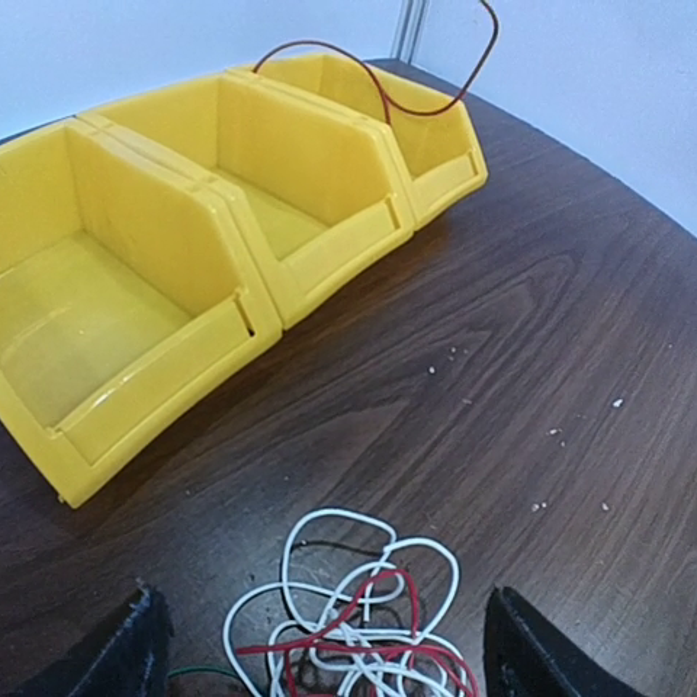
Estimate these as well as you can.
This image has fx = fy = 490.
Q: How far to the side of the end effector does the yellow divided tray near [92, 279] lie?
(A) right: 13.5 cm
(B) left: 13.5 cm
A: B
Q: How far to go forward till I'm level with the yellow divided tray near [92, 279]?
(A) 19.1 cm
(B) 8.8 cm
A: A
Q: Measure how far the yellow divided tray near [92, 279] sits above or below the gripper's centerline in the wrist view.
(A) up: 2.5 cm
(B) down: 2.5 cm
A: A
